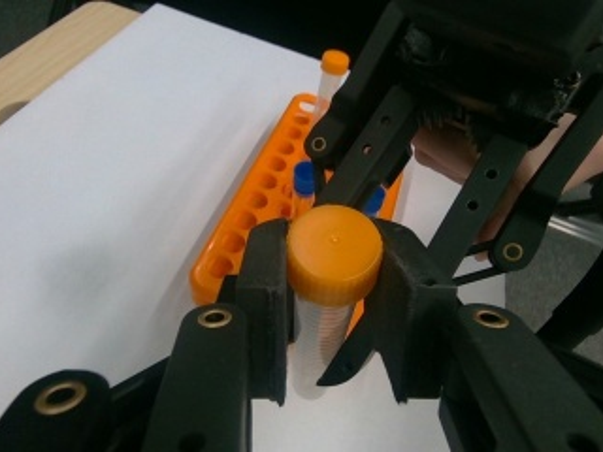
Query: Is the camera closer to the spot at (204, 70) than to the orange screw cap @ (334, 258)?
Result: No.
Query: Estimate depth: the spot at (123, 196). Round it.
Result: 36 centimeters.
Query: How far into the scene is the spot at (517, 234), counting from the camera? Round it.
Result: 13 centimeters.
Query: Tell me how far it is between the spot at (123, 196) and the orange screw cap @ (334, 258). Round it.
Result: 32 centimeters.
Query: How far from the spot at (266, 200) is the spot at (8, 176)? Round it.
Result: 23 centimeters.
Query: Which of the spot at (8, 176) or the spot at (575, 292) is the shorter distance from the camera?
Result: The spot at (8, 176).
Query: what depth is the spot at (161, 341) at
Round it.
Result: 29 centimeters.
